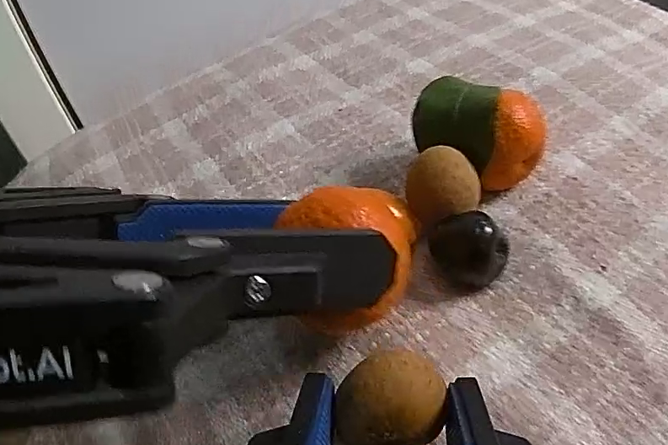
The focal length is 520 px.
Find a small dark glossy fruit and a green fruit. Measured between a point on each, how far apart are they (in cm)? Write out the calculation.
Small dark glossy fruit: pixel (467, 247), depth ≈ 15.8 cm
Green fruit: pixel (453, 114), depth ≈ 17.3 cm
Gap in the image plane ≈ 4.6 cm
Depth gap = 17.3 − 15.8 = 1.5 cm
Total distance = √(gap in the image plane² + depth gap²) = √(4.6² + 1.5²) = 4.8 cm
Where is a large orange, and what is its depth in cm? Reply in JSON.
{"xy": [336, 205], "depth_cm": 14.1}
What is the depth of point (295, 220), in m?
0.141
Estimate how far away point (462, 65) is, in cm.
24.7
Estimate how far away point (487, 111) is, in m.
0.169
